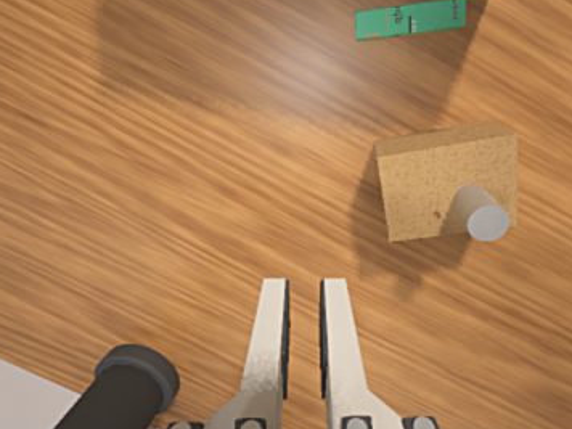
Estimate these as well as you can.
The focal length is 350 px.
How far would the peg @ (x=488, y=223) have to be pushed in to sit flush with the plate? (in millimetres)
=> 35
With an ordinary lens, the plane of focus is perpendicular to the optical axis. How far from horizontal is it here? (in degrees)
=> 26
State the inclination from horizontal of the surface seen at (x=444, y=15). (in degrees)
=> 0
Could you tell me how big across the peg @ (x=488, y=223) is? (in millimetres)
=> 21
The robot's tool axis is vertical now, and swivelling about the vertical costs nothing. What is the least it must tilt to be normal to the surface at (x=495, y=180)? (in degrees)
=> 0
